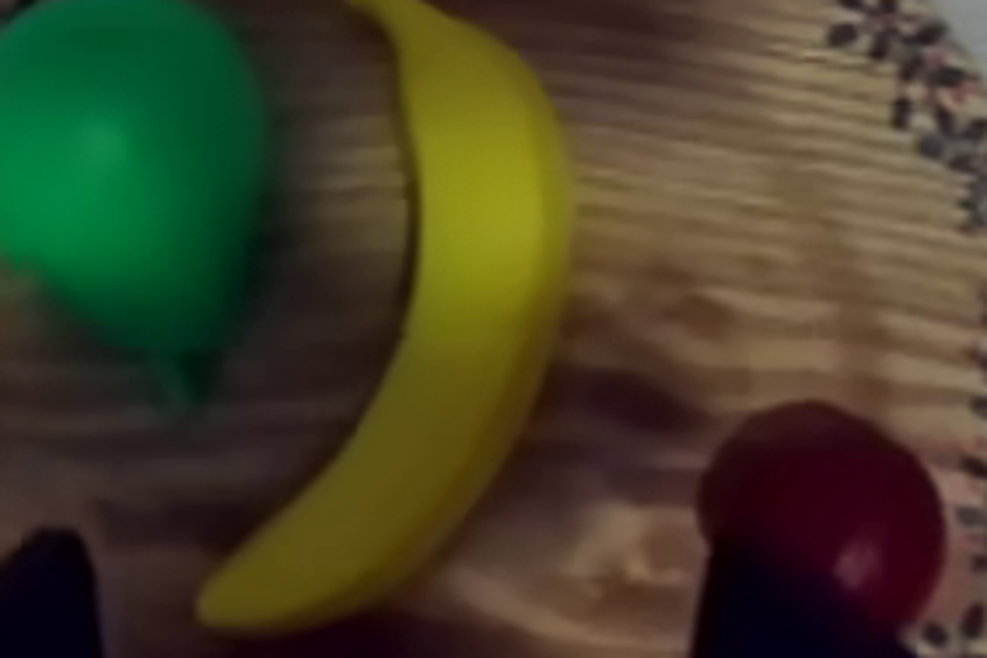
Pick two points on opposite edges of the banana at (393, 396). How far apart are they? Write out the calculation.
Actual size ~ 12.7 cm
Edge pixels: (340, 615), (482, 34)
Size in pixels = sqrt((482 - 340)**2 + (615 - 34)**2) = 598 px
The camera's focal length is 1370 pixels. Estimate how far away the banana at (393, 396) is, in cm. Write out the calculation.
Distance from the camera = focal length * actual size / size in pixels = 1370 * 12.7 / 598 = 29.1 cm
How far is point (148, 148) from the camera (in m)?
0.255
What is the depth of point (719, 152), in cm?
30.3
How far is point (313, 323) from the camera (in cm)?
30.6
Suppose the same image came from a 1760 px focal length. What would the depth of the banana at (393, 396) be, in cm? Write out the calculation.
Distance from the camera = focal length * actual size / size in pixels = 1760 * 12.7 / 598 = 37.4 cm
